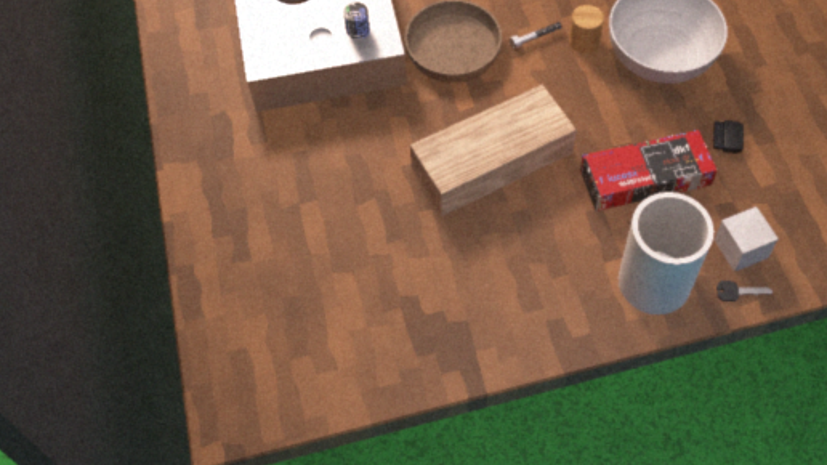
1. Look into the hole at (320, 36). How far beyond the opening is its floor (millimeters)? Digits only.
6
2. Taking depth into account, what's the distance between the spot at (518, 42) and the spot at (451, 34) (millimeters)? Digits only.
71
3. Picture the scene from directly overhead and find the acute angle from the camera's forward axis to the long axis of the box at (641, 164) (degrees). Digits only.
82
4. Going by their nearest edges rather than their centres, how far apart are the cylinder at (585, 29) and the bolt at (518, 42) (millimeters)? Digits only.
11
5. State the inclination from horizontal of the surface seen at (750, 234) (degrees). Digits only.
0
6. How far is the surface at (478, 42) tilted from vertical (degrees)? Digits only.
90
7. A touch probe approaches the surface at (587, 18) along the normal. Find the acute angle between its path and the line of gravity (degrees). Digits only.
1
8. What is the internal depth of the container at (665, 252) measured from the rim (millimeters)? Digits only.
93
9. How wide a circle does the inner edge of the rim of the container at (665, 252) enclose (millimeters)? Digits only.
57
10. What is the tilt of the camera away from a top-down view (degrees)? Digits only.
29
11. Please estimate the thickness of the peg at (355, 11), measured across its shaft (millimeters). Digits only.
25
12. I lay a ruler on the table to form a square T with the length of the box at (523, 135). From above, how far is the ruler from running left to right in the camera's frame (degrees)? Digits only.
66
